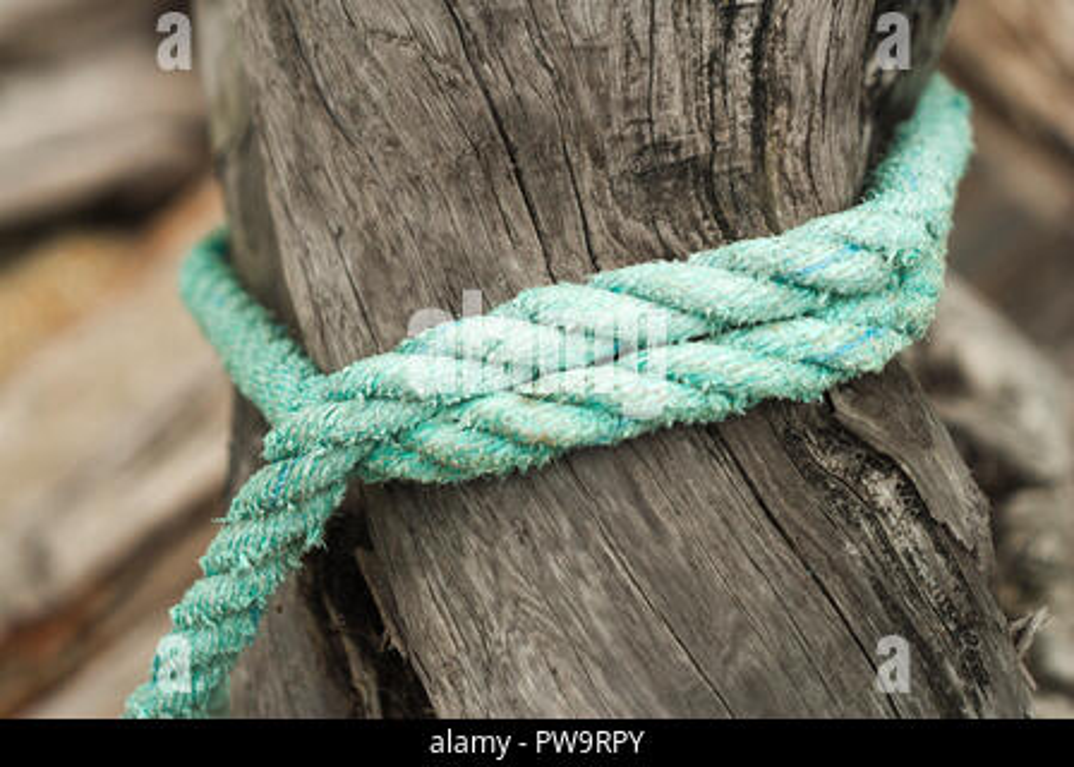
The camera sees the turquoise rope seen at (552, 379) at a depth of 41 cm.
